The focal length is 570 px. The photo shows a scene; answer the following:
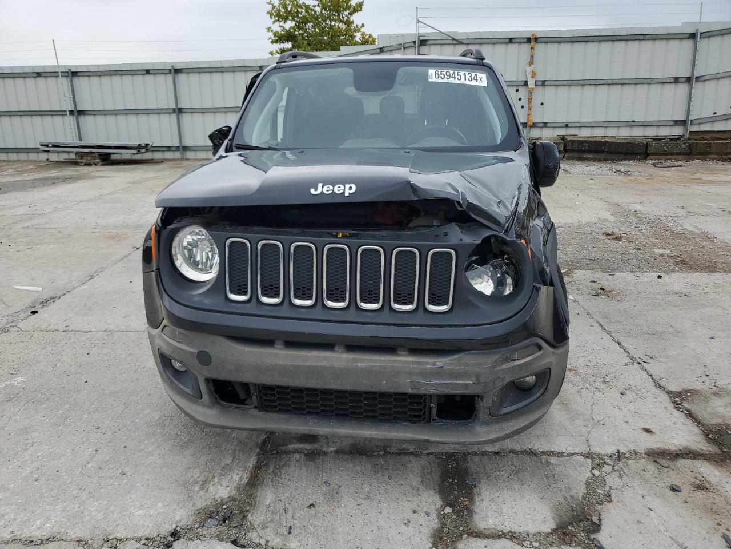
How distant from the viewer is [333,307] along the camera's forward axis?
2088 mm

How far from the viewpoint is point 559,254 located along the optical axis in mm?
5949

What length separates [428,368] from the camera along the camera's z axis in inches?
79.3

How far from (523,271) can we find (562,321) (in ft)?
0.95

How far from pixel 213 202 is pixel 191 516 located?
121 centimetres

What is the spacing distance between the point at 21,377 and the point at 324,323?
2.36m

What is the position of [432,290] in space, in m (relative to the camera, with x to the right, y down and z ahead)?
(0.24, 0.06, 2.05)

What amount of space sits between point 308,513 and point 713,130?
1827 centimetres

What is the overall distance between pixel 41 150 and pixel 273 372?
64.0 feet

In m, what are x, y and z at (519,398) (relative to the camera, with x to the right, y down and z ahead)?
(0.60, 0.48, 2.21)

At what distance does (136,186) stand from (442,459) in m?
11.0

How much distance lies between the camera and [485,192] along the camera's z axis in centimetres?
218

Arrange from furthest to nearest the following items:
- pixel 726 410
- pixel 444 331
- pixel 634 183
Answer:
pixel 634 183 > pixel 726 410 > pixel 444 331

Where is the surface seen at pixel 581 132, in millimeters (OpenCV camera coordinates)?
(6363, -4161, 16688)

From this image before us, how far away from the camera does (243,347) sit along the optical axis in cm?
210

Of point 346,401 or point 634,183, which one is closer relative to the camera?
point 346,401

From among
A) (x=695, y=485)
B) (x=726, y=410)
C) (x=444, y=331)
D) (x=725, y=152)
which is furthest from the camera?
(x=725, y=152)

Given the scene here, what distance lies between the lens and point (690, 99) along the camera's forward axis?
1598 centimetres

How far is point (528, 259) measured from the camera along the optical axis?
2084 mm

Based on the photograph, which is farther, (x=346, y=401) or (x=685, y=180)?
(x=685, y=180)

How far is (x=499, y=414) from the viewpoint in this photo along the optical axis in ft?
7.07

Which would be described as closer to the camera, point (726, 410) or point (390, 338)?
point (390, 338)

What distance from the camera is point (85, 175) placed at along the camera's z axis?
14.4 metres
